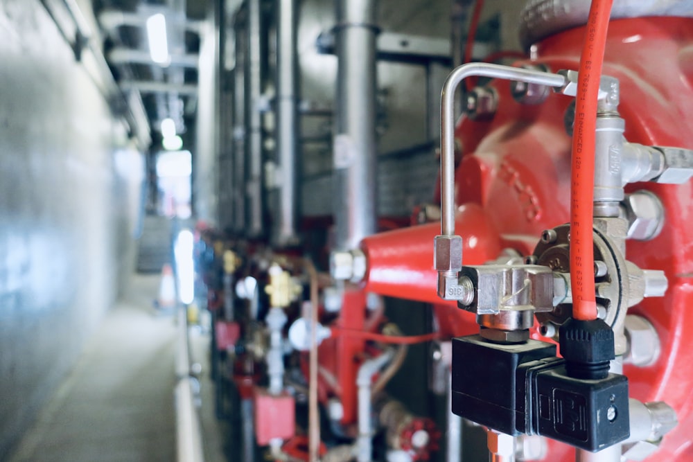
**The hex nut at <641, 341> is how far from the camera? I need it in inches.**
Roughly 12.8 in.

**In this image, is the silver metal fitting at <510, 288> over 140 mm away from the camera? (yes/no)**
Yes.

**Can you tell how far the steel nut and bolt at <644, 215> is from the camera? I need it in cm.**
Roughly 32.3 cm.

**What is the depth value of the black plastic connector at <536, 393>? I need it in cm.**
Roughly 27.0 cm.

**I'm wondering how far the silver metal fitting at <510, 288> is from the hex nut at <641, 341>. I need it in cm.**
Roughly 8.7 cm.

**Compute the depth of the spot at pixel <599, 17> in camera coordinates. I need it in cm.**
Roughly 27.1 cm.

